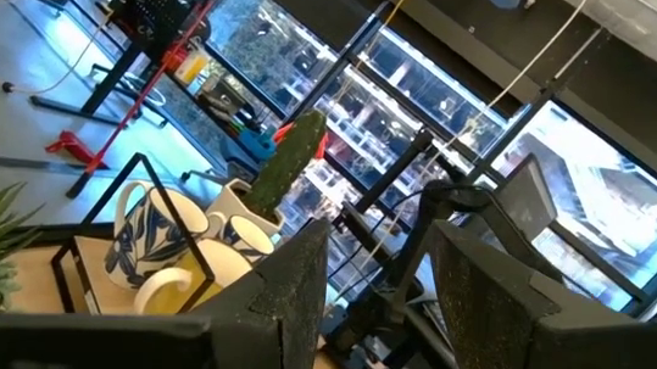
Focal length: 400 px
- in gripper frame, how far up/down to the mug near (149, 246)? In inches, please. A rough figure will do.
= down: 7
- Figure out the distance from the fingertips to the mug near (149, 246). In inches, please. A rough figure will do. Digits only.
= 16
